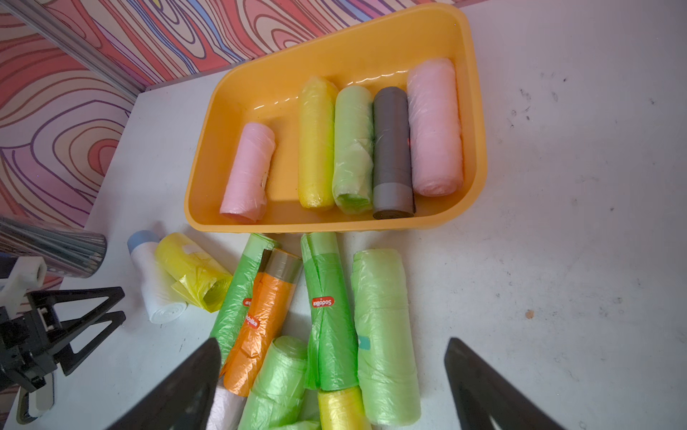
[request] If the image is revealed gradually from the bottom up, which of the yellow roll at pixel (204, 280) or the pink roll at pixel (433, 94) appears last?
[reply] the pink roll
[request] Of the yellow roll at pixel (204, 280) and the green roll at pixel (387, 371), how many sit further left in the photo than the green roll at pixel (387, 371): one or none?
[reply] one
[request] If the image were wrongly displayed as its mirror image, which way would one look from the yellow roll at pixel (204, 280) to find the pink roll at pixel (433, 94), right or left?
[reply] left
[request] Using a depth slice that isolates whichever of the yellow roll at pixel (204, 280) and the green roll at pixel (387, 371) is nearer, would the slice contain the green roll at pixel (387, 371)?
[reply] yes
